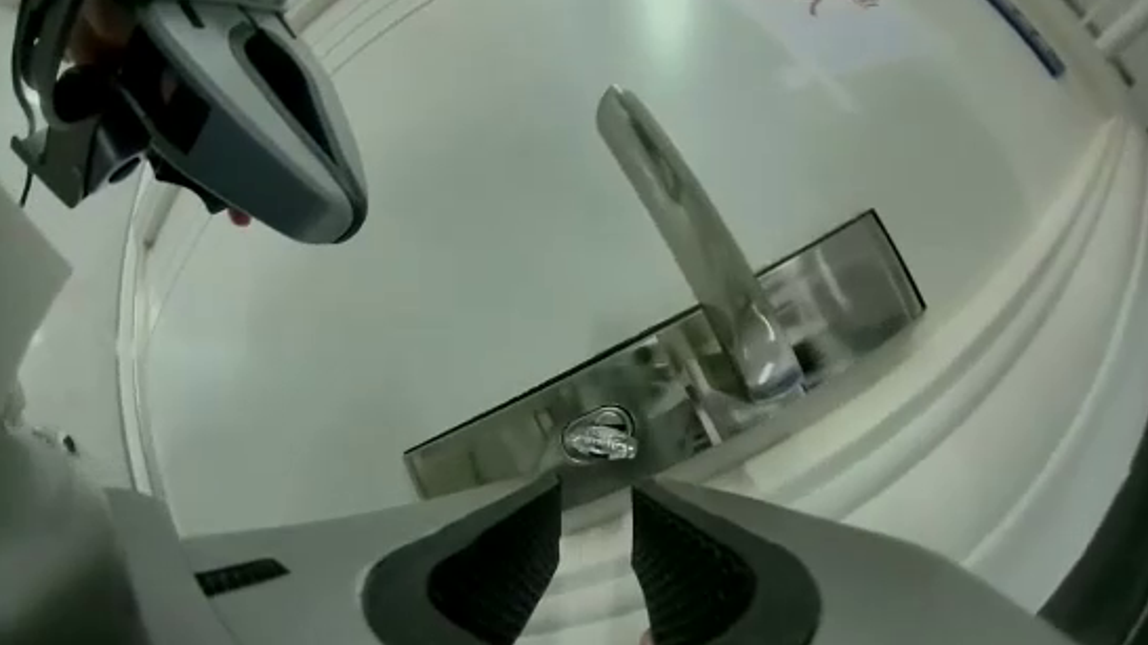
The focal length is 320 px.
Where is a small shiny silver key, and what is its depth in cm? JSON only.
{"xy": [600, 438], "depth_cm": 15.5}
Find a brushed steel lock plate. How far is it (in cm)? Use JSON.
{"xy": [545, 404], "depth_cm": 16.5}
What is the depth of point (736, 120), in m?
0.173
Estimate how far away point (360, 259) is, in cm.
21.2
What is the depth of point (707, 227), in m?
0.101
